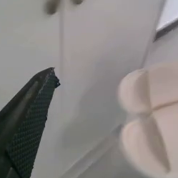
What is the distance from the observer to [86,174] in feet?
2.130

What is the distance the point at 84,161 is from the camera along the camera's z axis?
0.658 meters

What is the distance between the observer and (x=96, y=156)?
27.27 inches

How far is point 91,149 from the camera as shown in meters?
0.680

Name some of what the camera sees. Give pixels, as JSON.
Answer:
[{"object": "cream slippers", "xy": [176, 124]}]
